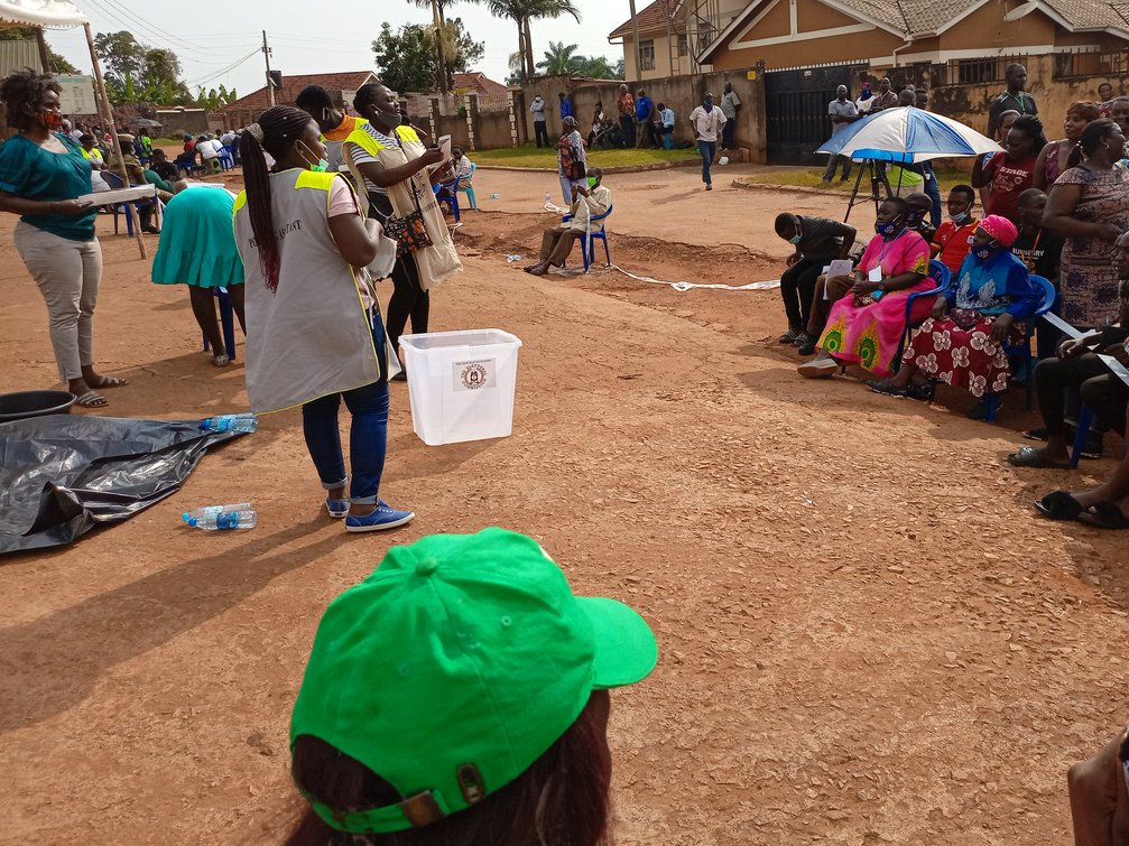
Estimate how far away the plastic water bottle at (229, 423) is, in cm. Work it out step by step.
Opposite edges: (200, 426), (258, 422)
True size ≈ 32.0 cm
Size in pixels = √((258 - 200)² + (426 - 422)²) = 58 px
Focal length ≈ 950 px
Distance from the camera = focal length · true size / size in pixels = 950 · 32.0 / 58 = 524.1 cm
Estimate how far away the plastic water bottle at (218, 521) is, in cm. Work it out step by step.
Opposite edges: (182, 519), (255, 519)
True size ≈ 31.6 cm
Size in pixels = 255 - 182 = 73 px
Distance from the camera = focal length · true size / size in pixels = 950 · 31.6 / 73 = 411.2 cm
